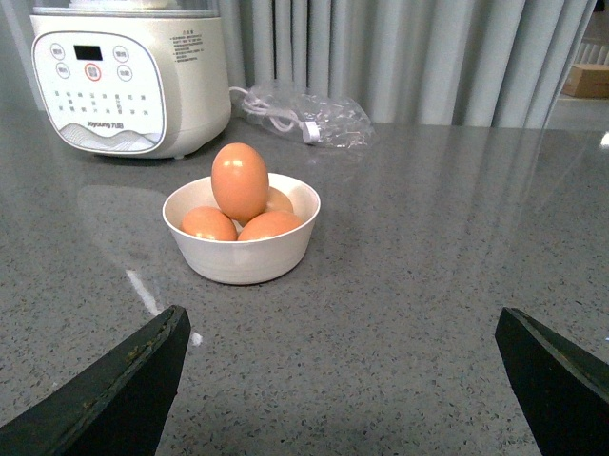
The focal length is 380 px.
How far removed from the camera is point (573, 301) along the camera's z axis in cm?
27.1

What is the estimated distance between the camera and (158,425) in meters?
0.086

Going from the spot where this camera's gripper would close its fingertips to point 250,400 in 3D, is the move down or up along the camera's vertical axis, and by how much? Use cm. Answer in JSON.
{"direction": "down", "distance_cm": 6.7}

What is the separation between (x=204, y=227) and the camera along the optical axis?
0.888 ft

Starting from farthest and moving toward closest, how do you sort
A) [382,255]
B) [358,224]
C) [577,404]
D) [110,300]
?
1. [358,224]
2. [382,255]
3. [110,300]
4. [577,404]

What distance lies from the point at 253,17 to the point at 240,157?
45.8 centimetres

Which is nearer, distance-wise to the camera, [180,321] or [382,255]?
[180,321]

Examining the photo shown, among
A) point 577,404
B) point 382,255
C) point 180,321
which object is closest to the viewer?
point 577,404

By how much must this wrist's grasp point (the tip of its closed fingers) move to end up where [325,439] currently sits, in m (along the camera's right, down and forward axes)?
(0.002, 0.078, 0.082)

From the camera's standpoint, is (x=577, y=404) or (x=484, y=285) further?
(x=484, y=285)

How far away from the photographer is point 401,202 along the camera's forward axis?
0.407 m

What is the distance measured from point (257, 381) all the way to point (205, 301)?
0.078m

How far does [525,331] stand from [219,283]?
0.226 meters

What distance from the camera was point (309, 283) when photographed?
0.933 feet

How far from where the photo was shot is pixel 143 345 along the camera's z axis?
0.081 meters

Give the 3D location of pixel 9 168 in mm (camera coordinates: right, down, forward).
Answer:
(-369, -80, 467)

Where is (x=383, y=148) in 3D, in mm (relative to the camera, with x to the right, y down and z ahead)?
(115, -125, 562)

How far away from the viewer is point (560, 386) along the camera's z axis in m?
0.078

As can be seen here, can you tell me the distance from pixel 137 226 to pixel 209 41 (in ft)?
0.873

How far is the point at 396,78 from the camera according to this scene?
66.5 centimetres

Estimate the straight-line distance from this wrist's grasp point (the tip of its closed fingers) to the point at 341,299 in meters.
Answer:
0.171

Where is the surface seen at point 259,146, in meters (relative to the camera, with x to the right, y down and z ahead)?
(-0.068, -0.126, 0.558)

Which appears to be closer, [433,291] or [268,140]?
[433,291]

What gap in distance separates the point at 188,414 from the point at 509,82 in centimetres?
71.5

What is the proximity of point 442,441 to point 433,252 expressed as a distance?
0.558 ft

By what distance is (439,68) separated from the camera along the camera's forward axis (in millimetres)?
651

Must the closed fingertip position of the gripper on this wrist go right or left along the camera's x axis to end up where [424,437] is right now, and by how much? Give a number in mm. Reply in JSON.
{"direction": "right", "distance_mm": 51}
